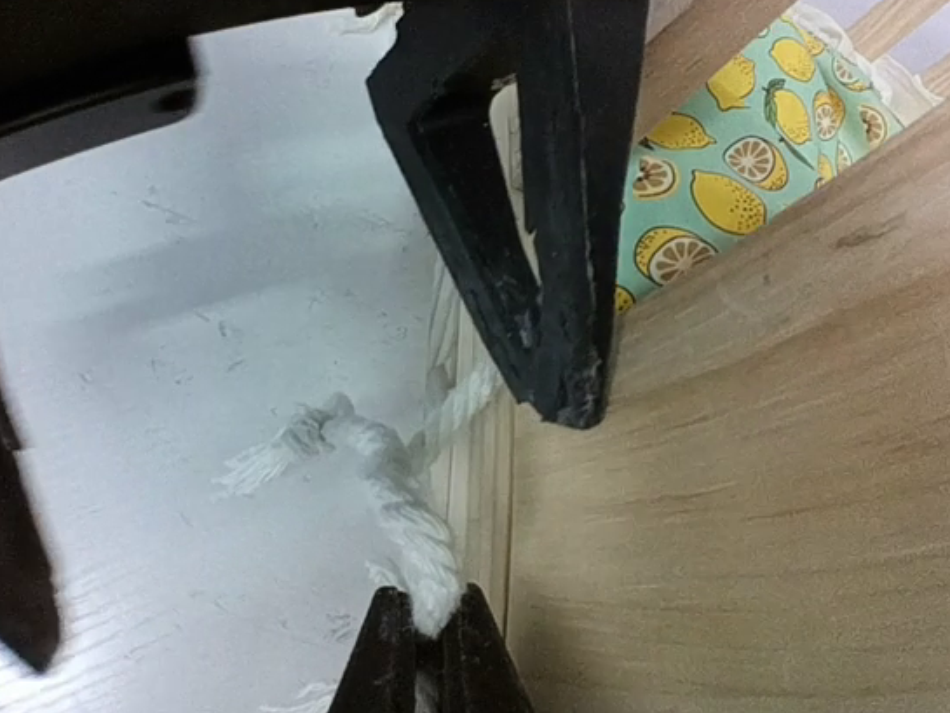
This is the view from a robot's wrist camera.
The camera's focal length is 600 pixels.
Quick one: depth of the slat at pixel (x=900, y=11), in centimetres?
27.0
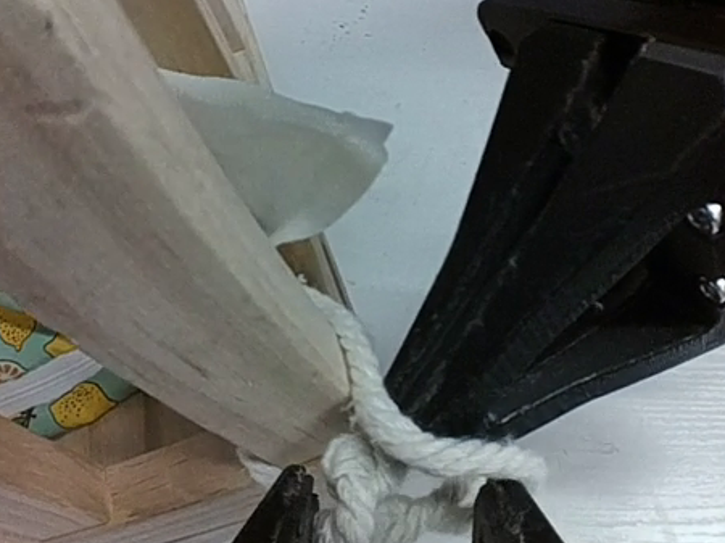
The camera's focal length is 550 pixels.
Quick one: depth of the slat at pixel (x=53, y=160), in centimetres?
4.0
